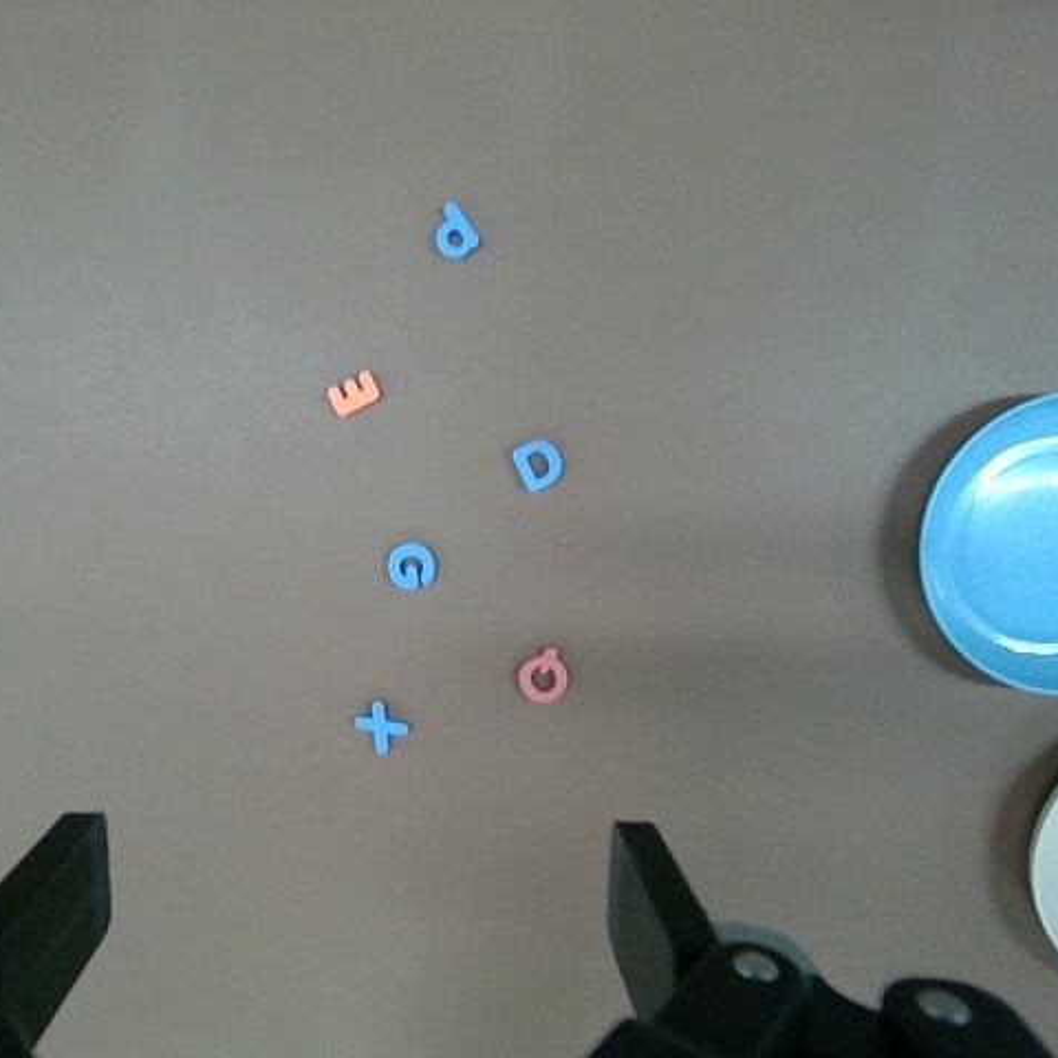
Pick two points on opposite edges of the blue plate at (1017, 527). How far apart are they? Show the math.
Actual size ≈ 18.2 cm
Opposite edges: (1016, 408), (1016, 686)
Size in the image = 686 - 408 = 278 px
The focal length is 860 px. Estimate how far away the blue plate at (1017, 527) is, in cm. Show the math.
Depth = focal length × actual size / size in the image = 860 × 18.2 / 278 = 56.3 cm
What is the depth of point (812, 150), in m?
0.553
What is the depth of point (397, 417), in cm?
58.4
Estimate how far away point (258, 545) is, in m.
0.598
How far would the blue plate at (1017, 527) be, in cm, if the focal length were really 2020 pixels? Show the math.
Depth = focal length × actual size / size in the image = 2020 × 18.2 / 278 = 132.2 cm
